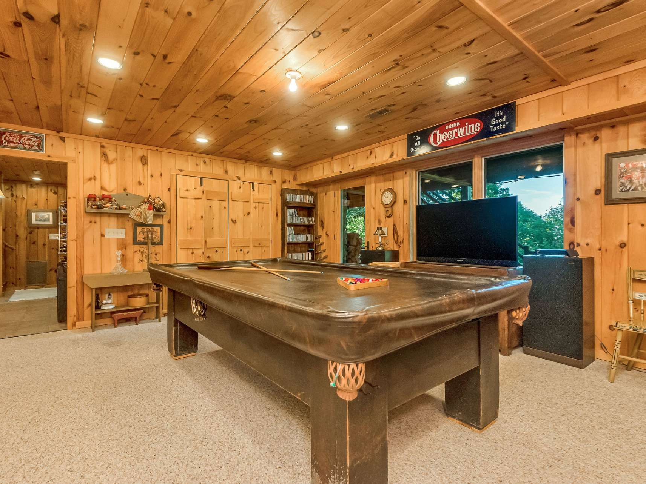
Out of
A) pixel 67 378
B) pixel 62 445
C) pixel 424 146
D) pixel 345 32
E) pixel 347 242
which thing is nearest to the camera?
pixel 62 445

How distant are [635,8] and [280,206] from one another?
4.66 m

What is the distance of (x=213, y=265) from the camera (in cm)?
304

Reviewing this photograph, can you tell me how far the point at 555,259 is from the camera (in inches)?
111

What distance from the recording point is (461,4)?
1.80m

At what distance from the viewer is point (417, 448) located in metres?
1.66

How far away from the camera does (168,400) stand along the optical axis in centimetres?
216

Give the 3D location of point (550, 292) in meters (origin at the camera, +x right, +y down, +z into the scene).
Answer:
(1.99, 0.44, 2.86)

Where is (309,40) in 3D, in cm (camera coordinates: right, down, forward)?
(-9, -132, 213)

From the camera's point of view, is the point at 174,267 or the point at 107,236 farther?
the point at 107,236

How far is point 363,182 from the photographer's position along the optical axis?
16.4 feet

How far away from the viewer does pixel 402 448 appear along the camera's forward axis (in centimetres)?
166

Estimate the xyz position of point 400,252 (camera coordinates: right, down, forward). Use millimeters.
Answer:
(1035, 142, 4364)

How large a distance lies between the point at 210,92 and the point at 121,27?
90 centimetres

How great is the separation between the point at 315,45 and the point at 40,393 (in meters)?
3.07

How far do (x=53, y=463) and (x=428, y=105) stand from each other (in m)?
3.70

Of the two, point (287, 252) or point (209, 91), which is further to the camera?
point (287, 252)

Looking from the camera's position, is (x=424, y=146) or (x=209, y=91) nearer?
(x=209, y=91)

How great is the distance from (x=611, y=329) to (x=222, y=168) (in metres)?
5.07

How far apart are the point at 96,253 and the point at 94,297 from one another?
26.2 inches

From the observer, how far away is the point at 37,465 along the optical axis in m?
1.52

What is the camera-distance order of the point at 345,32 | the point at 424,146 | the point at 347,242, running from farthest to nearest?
1. the point at 347,242
2. the point at 424,146
3. the point at 345,32

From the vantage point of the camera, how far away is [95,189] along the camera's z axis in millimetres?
4146
